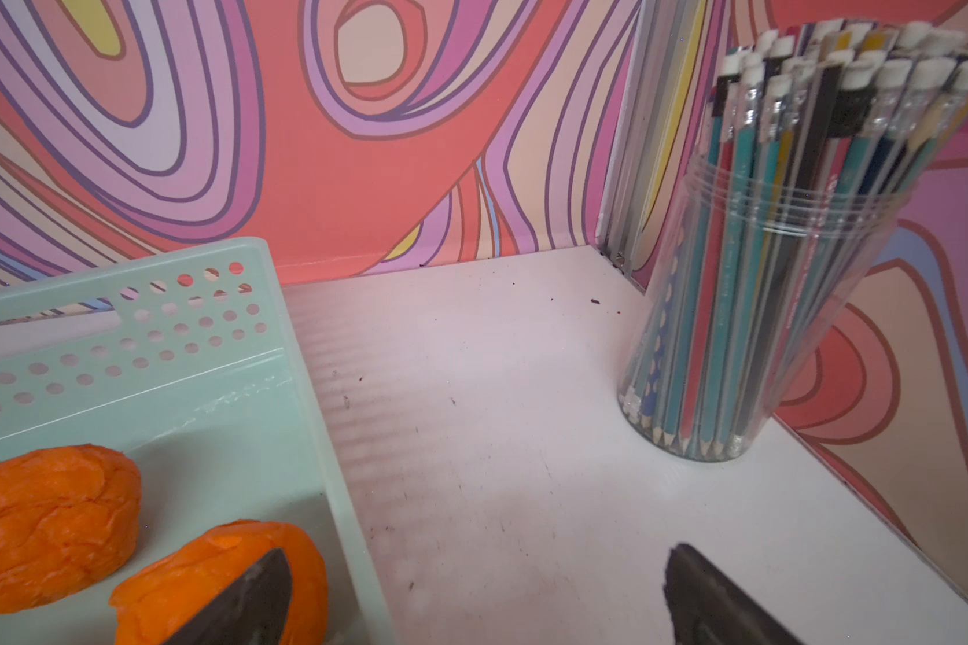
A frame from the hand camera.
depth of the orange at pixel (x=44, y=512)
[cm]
15.6 centimeters
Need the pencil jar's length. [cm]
14.3 centimeters
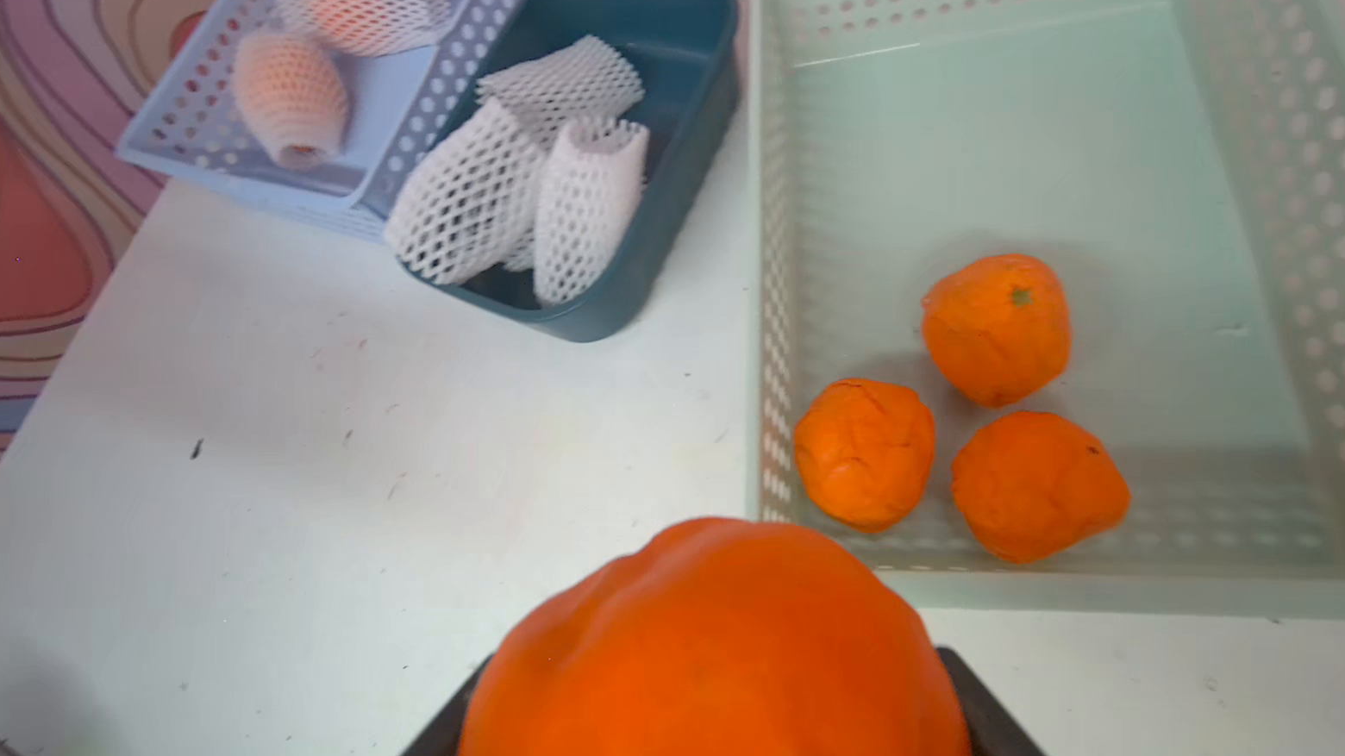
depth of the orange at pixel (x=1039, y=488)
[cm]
23.6 centimeters
